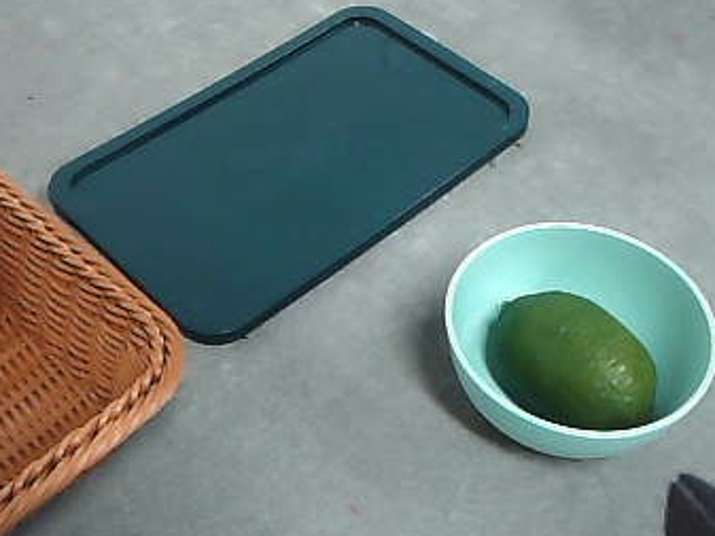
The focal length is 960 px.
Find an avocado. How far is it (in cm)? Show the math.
Position in the image: (569, 365)
Opposite edges: (489, 351), (653, 369)
Apparent size = √((653 - 489)² + (369 - 351)²) = 165 px
Real size ≈ 7.6 cm
Distance = focal length × real size / apparent size = 960 × 7.6 / 165 = 44.2 cm
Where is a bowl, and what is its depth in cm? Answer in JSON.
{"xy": [599, 263], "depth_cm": 48.0}
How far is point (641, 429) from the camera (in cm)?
41.1
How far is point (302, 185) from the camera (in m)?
0.547
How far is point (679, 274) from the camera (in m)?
0.456
